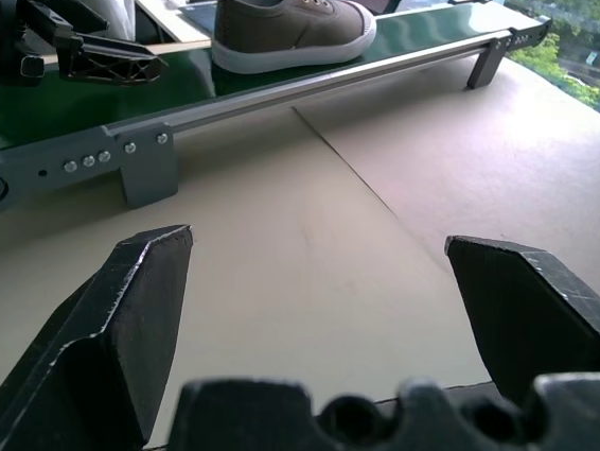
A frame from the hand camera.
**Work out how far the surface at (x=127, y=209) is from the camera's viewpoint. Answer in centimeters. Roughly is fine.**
30 cm

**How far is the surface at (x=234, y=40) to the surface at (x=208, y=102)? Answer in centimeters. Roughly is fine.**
7 cm

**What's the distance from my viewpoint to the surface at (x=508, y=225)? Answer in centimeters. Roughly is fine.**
35 cm

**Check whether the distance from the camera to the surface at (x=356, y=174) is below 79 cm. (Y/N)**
Y

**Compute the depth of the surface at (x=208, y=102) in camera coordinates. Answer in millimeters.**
305 mm

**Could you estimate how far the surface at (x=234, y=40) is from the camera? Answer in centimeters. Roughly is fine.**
33 cm

